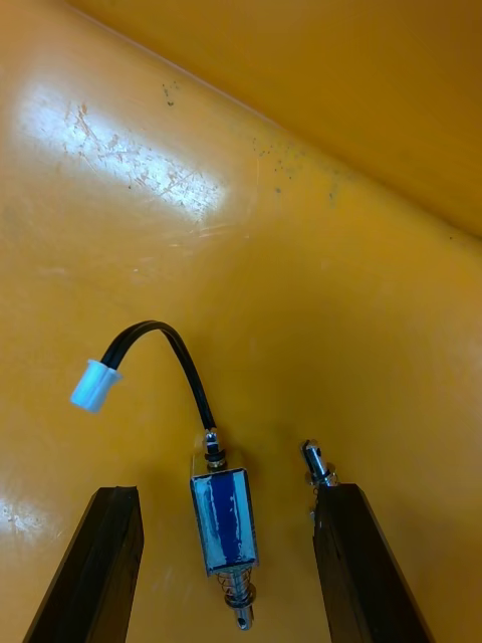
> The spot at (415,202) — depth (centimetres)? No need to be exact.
11
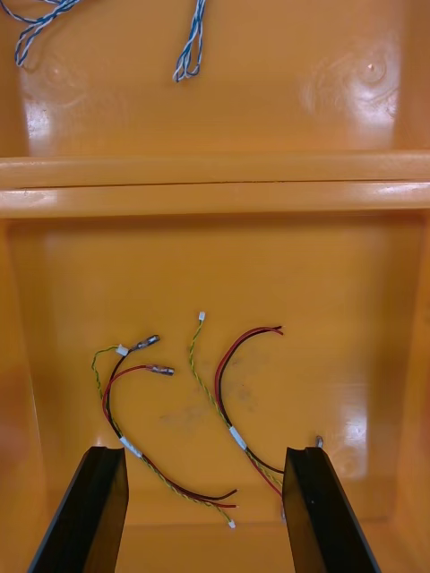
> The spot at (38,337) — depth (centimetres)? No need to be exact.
27
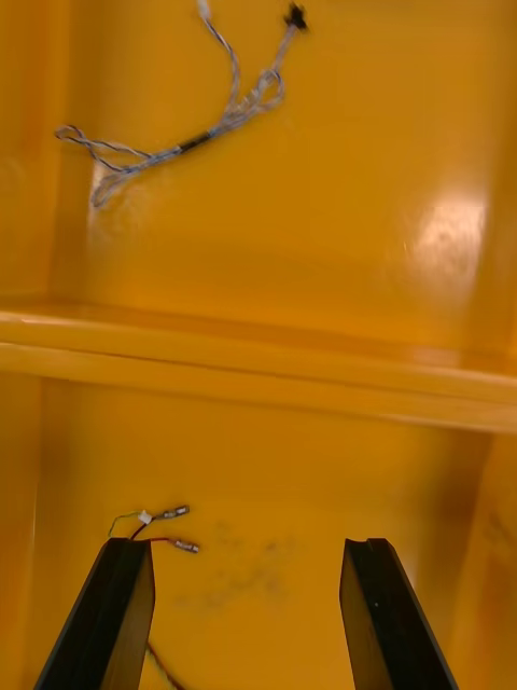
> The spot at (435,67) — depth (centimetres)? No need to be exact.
26
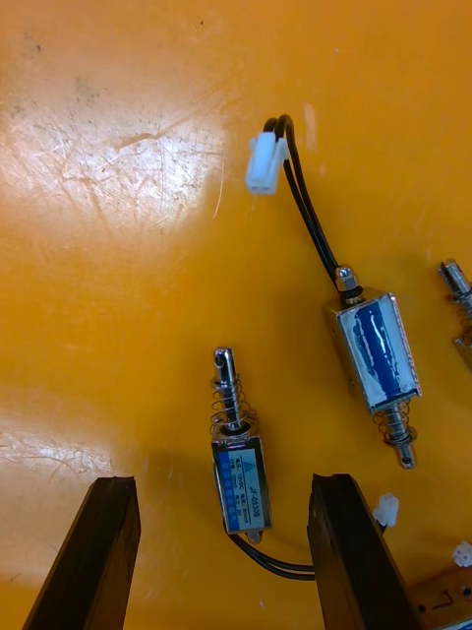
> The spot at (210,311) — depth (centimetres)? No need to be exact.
11
